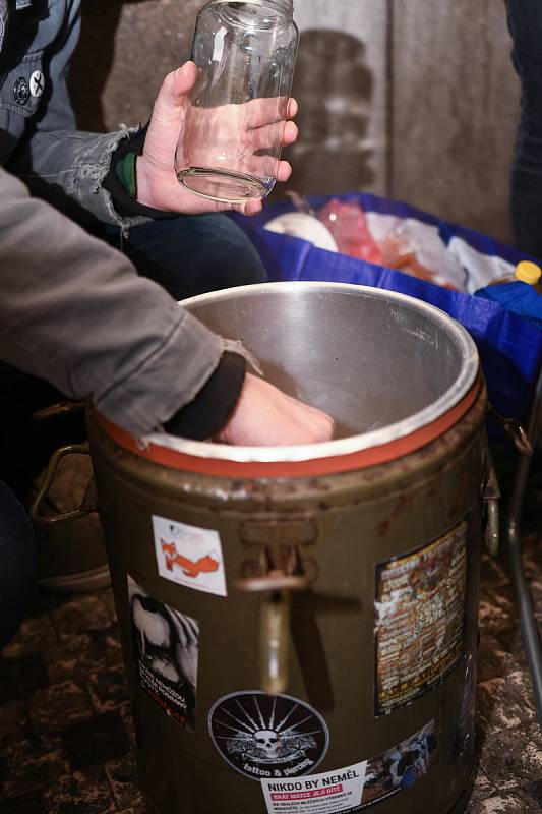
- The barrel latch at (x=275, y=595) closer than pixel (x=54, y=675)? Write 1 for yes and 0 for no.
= 1
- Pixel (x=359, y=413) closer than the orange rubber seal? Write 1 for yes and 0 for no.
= 0
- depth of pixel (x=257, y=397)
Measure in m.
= 1.144
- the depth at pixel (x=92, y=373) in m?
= 1.092
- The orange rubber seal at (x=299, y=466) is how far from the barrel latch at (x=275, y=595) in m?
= 0.109
